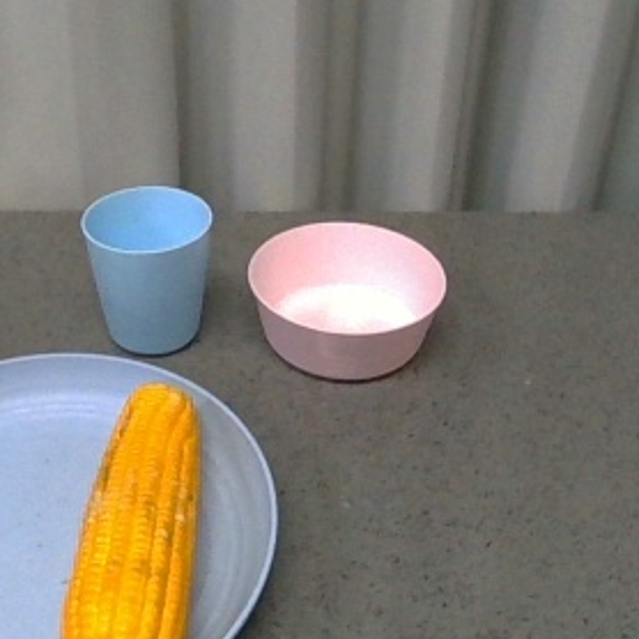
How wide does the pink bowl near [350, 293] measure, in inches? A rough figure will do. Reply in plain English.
Edge to edge, the pink bowl near [350, 293] spans 4 in.
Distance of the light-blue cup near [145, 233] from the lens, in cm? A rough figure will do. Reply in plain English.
The depth of the light-blue cup near [145, 233] is 58 cm.
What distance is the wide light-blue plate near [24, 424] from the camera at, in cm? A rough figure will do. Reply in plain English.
In camera coordinates, the wide light-blue plate near [24, 424] has a depth of 50 cm.
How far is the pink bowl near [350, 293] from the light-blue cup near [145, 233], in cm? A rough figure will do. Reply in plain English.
The Euclidean distance from the pink bowl near [350, 293] to the light-blue cup near [145, 233] measures 14 cm.
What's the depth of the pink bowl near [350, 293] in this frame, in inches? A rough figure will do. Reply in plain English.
In camera coordinates, the pink bowl near [350, 293] has a depth of 24 in.
